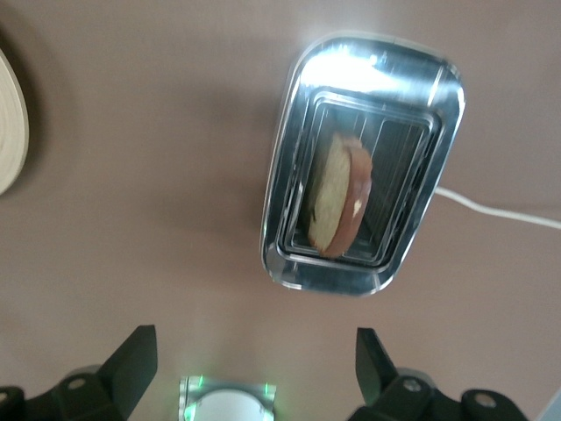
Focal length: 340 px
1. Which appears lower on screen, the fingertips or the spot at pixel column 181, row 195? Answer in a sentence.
The fingertips are lower in the picture.
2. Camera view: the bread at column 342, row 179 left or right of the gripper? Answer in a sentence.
To reach the bread at column 342, row 179, the hand has to go right.
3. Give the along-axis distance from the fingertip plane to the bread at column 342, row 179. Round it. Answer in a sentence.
The forward offset of the bread at column 342, row 179 from the gripper's fingertips along the gripper's pointing direction is 0.12 m.
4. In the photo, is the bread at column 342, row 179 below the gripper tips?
No.
